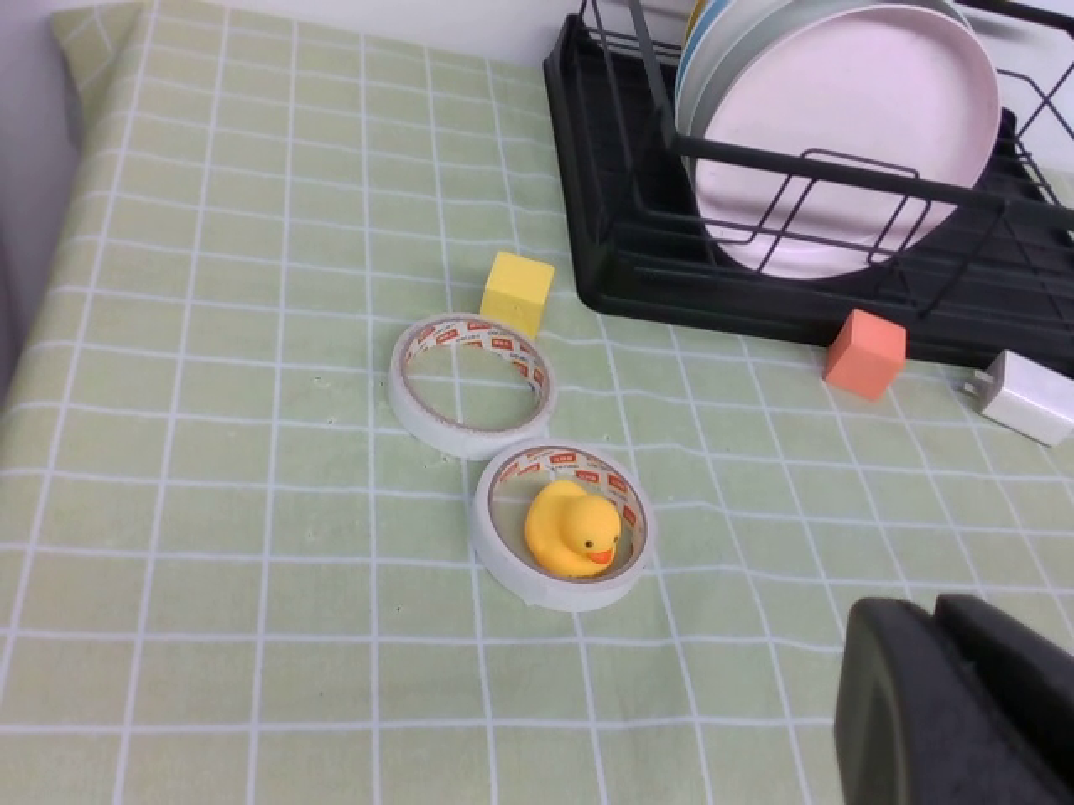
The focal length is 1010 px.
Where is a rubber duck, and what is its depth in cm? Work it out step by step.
Pixel: (566, 527)
Opposite edges: (528, 510), (615, 554)
Apparent size = sqrt((615 - 528)**2 + (554 - 510)**2) = 97 px
Real size ~ 4.9 cm
Distance from the camera = focal length * real size / apparent size = 1010 * 4.9 / 97 = 51.0 cm
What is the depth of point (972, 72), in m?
0.622
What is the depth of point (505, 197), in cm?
69.3
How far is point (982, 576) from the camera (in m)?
0.570
